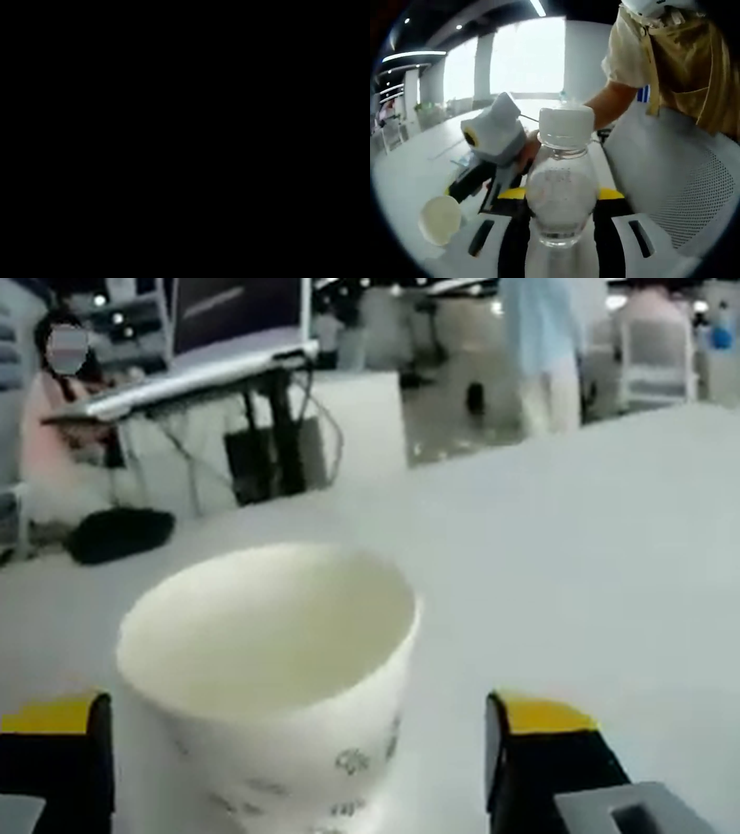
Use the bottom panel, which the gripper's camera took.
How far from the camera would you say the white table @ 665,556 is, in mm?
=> 245
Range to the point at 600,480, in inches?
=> 14.9
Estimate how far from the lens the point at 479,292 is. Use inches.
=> 163.2
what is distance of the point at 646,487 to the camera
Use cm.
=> 35.2
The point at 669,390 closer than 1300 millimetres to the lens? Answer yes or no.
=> No.
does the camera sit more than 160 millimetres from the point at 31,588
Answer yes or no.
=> Yes.
